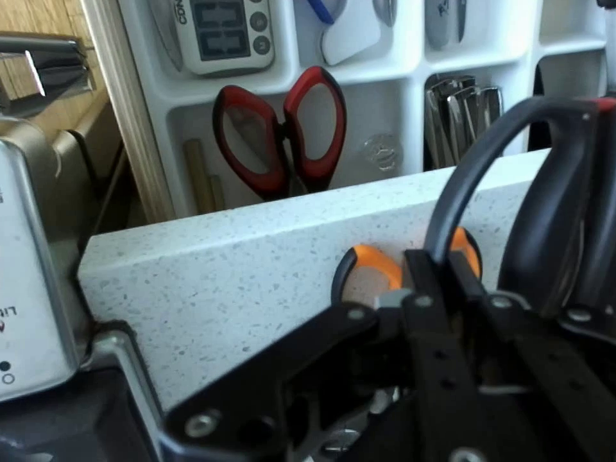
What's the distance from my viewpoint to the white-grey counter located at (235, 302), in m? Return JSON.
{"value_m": 0.252}
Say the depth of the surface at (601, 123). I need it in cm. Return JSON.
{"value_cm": 14.7}
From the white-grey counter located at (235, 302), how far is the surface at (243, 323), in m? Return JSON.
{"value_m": 0.014}
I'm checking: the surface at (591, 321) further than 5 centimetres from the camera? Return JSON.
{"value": true}
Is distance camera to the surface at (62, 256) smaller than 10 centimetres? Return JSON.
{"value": false}
